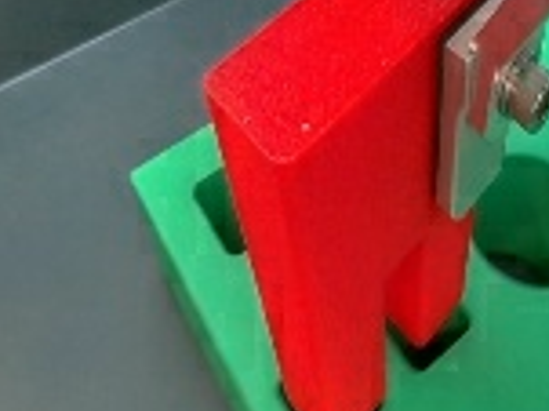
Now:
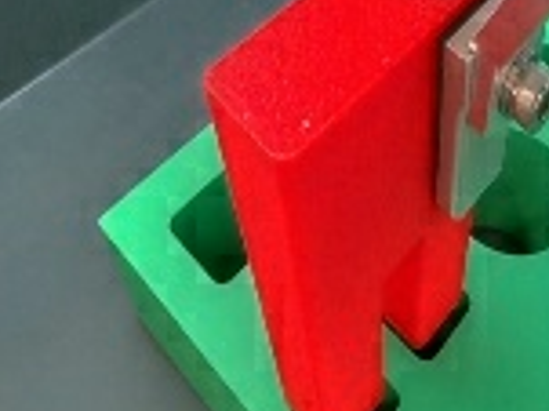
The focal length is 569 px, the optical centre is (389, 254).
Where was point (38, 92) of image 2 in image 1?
[104, 47]
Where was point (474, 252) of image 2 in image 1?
[483, 276]
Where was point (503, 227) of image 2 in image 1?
[528, 257]
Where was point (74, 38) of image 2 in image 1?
[143, 1]
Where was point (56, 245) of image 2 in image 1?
[99, 192]
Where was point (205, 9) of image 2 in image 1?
out of view
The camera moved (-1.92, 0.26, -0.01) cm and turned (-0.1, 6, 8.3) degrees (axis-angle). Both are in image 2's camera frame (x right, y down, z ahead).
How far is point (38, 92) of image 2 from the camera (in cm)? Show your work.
In image 1: (104, 47)
Lens distortion: small, but non-square pixels can throw off triangulation
Depth ≈ 32.3 cm
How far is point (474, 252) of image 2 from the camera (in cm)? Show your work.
In image 1: (483, 276)
Lens distortion: small
Without the rotation = (483, 276) rotated by (0.1, -6, -8.3) degrees = (425, 265)
Disparity in x = 425 - 474 = -49 px
Pixels from centre = 425 - 389 = 36 px
Depth = (focal length × move right - pixels from centre × move ahead) / disparity = (569 × (-1.92) - 36 × (-0.01)) / (-49) = (-1092.48 - (-0.36)) / (-49) = -1092.12 / (-49) = 22.3 cm
